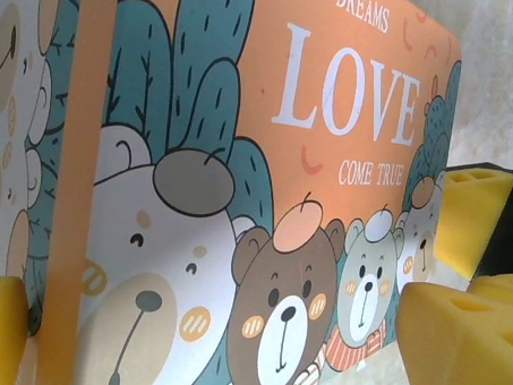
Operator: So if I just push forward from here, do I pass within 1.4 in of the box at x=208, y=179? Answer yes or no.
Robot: Yes.
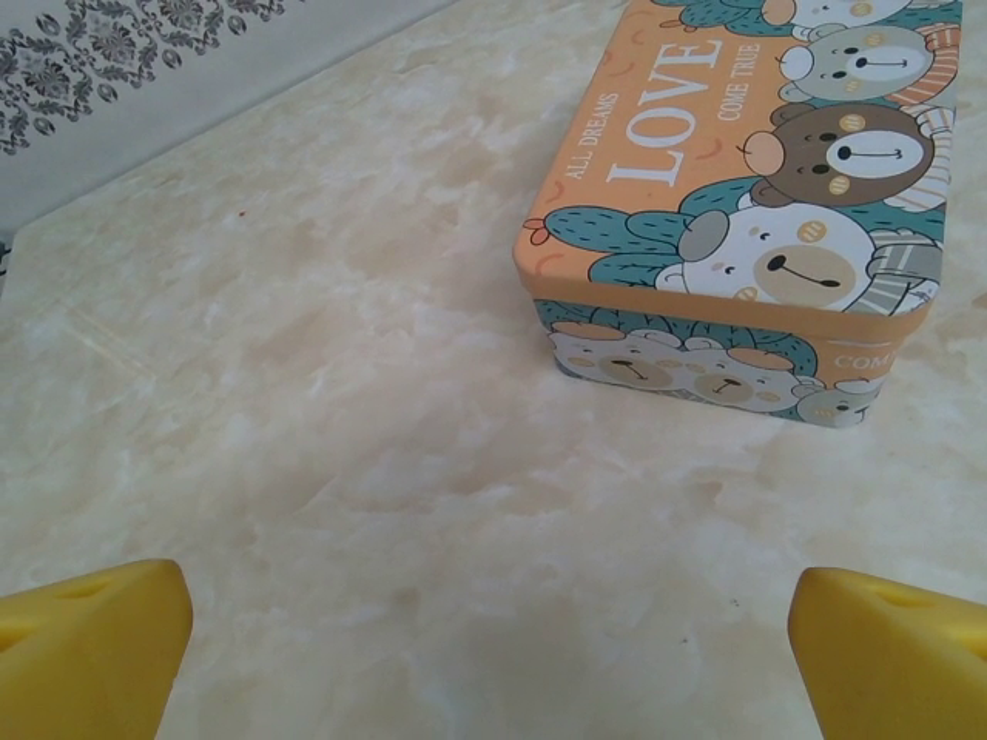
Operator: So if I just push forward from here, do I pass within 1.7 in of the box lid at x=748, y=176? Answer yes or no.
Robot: No.
